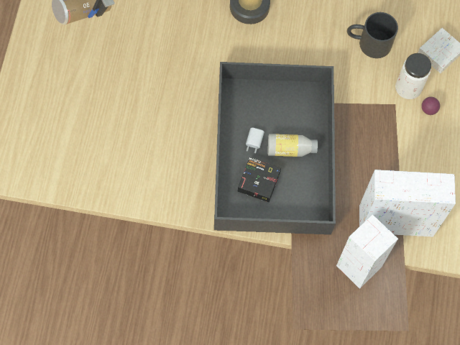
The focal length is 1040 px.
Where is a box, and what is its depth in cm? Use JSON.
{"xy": [441, 49], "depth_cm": 244.6}
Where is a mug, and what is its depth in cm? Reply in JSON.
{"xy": [376, 34], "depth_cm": 248.3}
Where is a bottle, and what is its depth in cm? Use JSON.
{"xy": [290, 145], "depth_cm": 231.7}
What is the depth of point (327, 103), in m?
2.41
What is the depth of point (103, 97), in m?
2.40
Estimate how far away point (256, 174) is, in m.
2.31
